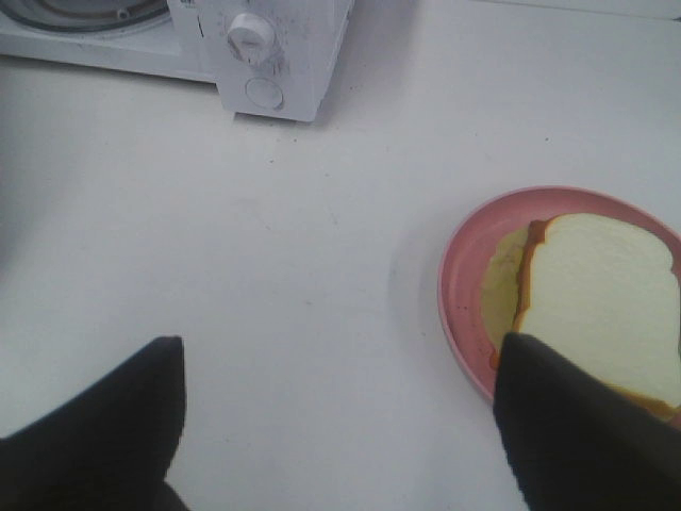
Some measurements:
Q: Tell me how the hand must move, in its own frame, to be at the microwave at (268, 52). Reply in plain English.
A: From the current fingertip position, the microwave at (268, 52) is reached by moving 0.051 metres left, 0.056 metres up and 0.359 metres forward.
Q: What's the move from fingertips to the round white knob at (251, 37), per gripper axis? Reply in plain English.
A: Expressed in the hand's own frame, the displacement to the round white knob at (251, 37) is 0.063 metres left, 0.067 metres up and 0.351 metres forward.
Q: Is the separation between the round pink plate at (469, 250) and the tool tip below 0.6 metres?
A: yep
